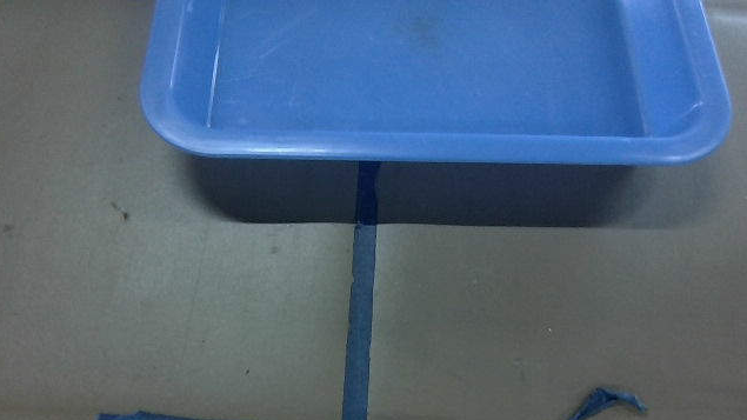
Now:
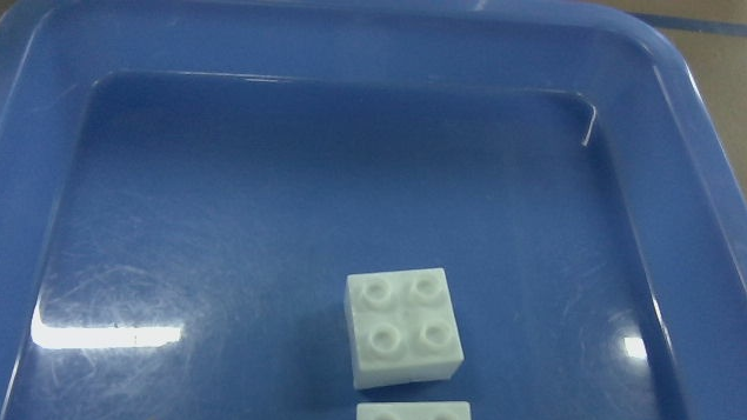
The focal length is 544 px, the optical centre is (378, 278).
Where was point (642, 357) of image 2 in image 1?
out of view
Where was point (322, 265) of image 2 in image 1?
out of view
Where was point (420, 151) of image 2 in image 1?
out of view
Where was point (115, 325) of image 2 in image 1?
out of view
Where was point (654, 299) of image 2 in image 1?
out of view
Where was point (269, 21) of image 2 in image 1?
out of view
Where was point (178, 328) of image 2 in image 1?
out of view
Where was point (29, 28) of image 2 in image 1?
out of view
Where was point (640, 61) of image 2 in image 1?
out of view
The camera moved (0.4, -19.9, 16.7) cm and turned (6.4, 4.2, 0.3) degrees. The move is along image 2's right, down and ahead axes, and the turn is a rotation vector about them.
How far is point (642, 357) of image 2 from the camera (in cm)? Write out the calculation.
In image 1: out of view, so can't triangulate
Depth by eye ≈ 19.1 cm
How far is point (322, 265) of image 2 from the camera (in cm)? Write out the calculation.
In image 1: out of view, so can't triangulate
Depth by eye ≈ 19.6 cm
